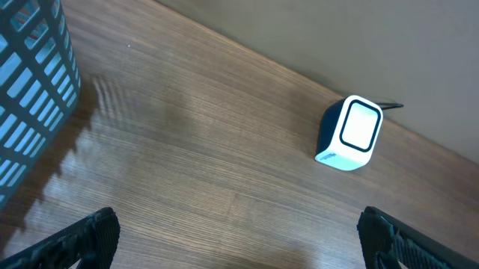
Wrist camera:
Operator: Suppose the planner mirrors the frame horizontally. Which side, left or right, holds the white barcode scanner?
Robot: Left.
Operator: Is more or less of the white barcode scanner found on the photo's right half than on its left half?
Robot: More.
